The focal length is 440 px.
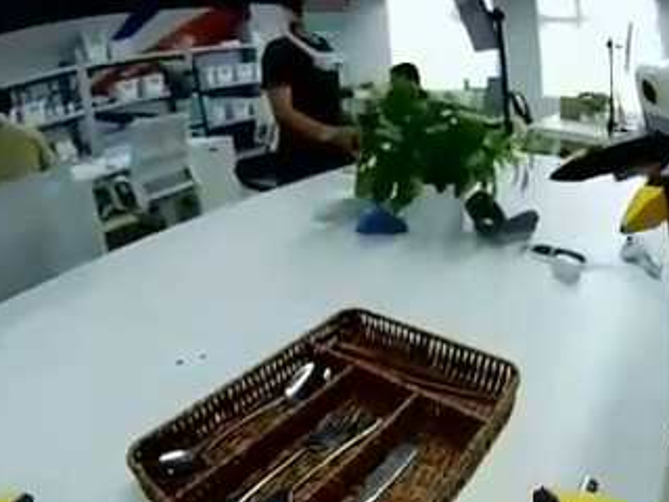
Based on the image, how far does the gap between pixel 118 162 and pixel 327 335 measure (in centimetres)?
271.9

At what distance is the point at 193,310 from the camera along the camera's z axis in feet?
2.355

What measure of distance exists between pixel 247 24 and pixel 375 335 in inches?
243.34

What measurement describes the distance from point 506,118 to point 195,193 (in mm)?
2057

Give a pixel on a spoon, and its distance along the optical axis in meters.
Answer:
(300, 385), 0.488 meters

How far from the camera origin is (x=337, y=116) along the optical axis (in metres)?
1.739

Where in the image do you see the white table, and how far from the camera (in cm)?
(80, 404), 48.5 cm

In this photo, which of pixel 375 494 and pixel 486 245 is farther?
pixel 486 245

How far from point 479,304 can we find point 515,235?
265 mm

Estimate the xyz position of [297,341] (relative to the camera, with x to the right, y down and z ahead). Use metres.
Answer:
(-0.044, 0.110, 0.527)

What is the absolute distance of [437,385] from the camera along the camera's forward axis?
0.495 m

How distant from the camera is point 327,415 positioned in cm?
45.7

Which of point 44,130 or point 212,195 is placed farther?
point 44,130

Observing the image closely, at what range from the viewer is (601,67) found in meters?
3.953

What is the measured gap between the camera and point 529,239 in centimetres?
91.0

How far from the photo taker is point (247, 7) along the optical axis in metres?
5.581

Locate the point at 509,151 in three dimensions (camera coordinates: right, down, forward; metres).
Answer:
(0.367, -0.213, 0.861)

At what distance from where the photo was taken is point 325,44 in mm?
1631

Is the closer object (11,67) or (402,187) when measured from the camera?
(402,187)
